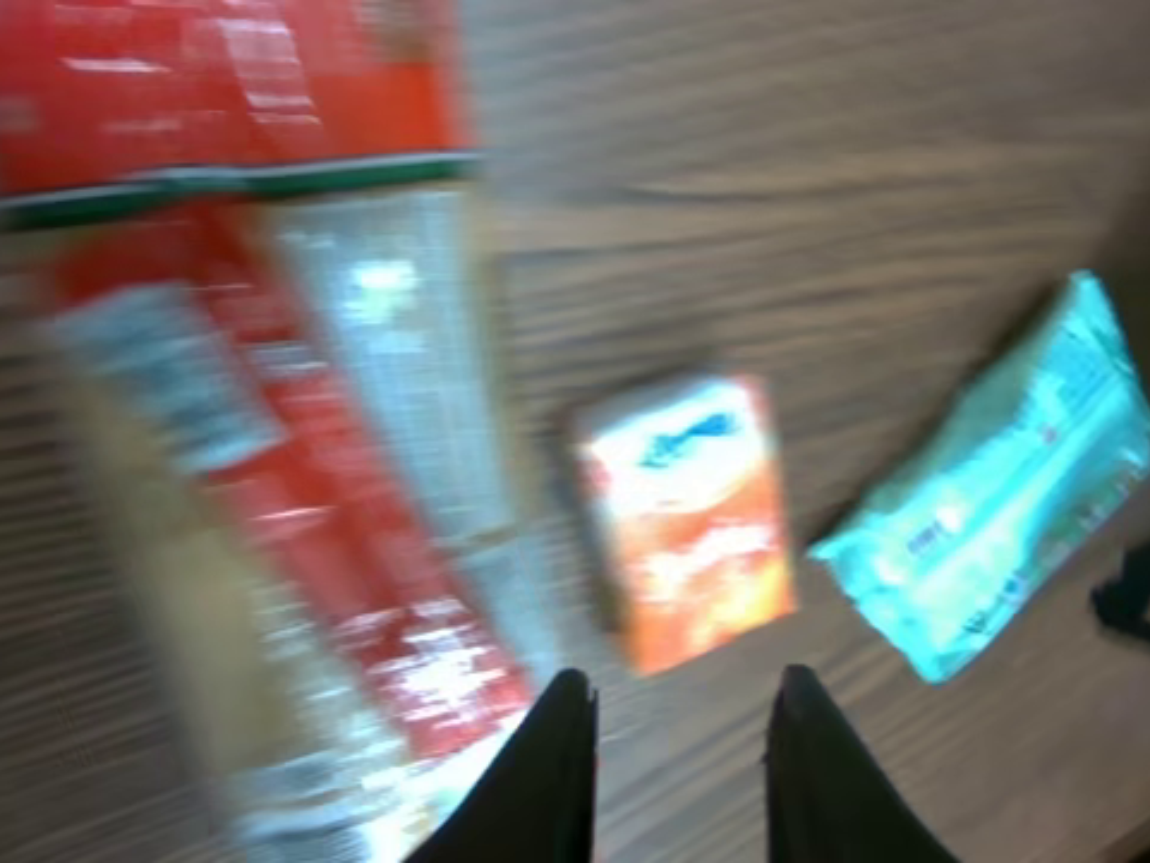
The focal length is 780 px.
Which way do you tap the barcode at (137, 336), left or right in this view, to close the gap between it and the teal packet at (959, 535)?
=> right
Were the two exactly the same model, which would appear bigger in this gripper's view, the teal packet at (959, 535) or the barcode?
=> the barcode
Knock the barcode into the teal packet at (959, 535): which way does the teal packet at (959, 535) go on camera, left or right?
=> right
